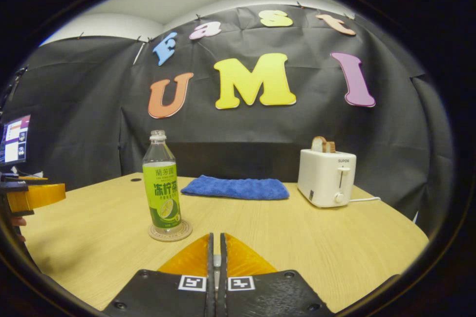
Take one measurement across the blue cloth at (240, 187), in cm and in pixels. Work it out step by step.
Real size: about 34.4 cm
Opposite edges: (187, 185), (287, 190)
Size in the image = sqrt((287 - 187)^2 + (190 - 185)^2) = 100 px
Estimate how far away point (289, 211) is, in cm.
35.6
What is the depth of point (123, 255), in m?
0.177
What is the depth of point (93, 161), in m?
0.787
